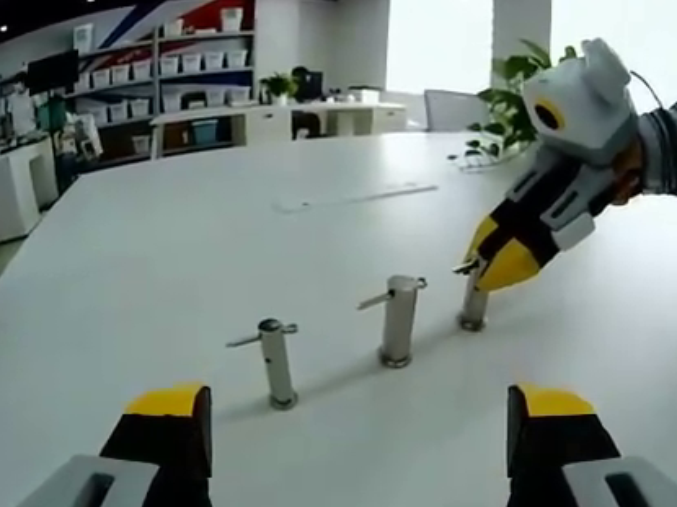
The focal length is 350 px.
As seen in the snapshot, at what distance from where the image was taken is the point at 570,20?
1760 millimetres

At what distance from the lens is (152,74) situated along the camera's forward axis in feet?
12.715

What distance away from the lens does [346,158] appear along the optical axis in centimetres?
83.4

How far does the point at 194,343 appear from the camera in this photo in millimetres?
248

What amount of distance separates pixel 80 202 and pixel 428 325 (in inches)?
27.48

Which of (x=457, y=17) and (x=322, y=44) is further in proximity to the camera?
(x=322, y=44)

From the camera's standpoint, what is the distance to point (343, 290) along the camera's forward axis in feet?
1.045

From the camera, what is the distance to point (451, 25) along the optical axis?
2987 millimetres

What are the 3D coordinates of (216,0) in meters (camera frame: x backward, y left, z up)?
(-4.033, 1.946, 3.870)

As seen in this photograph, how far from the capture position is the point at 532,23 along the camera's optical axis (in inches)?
79.31

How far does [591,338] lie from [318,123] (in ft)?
13.473

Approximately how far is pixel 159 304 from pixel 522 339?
32.1 cm

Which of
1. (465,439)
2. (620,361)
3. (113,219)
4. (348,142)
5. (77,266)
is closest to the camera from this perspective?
(465,439)

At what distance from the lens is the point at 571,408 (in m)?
0.079

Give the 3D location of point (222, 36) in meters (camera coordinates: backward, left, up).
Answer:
(-4.112, 1.729, 3.138)

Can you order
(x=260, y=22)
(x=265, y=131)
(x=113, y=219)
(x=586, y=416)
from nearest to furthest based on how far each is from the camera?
(x=586, y=416) < (x=113, y=219) < (x=265, y=131) < (x=260, y=22)

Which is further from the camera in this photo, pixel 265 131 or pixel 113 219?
pixel 265 131

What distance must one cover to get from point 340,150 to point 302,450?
2.824ft

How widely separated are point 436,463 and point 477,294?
5.51 inches

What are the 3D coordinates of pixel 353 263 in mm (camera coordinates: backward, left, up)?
(-365, -16, -10)

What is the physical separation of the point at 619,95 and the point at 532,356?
201 mm

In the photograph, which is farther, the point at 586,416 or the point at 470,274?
the point at 470,274

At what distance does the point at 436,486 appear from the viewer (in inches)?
5.80
